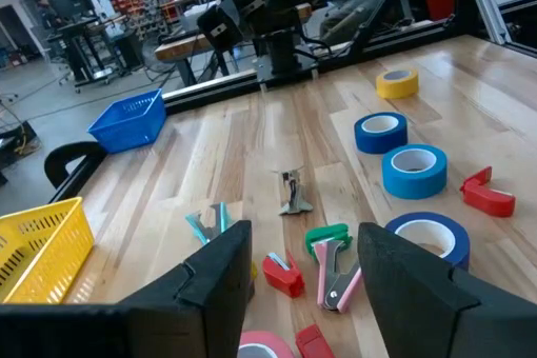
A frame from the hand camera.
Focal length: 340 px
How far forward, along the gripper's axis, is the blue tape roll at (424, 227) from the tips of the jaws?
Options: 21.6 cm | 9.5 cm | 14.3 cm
14.3 cm
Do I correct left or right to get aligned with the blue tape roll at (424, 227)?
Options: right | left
right
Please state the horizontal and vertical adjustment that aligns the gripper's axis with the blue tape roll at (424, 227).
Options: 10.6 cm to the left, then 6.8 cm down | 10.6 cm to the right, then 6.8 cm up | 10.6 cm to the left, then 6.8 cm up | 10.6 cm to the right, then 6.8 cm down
10.6 cm to the right, then 6.8 cm down
